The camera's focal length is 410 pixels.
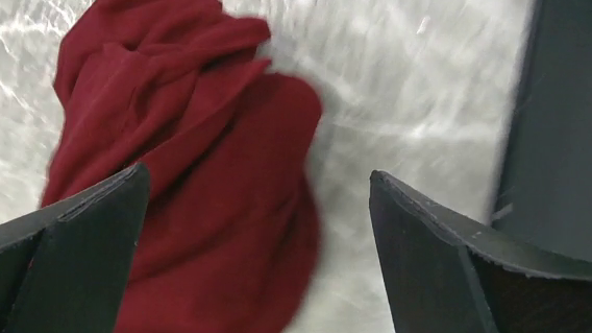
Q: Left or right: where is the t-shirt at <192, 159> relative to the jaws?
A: Left.
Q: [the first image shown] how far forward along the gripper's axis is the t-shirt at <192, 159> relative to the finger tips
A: Roughly 2.1 in.
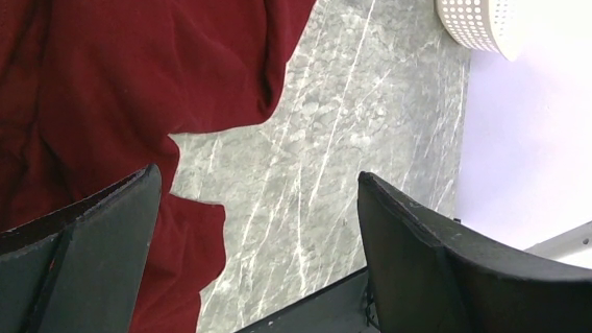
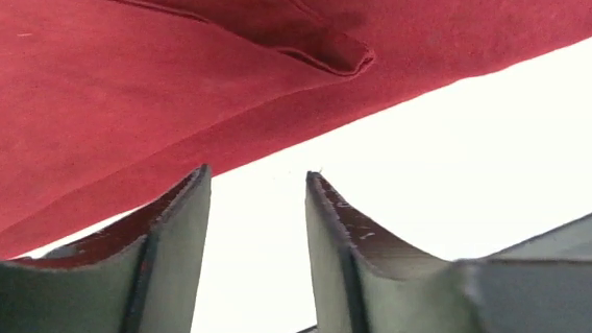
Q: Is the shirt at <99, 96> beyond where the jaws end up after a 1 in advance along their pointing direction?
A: Yes.
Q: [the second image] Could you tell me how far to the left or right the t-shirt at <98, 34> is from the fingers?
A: Left by 3.4 in.
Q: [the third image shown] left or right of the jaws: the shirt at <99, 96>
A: Left.
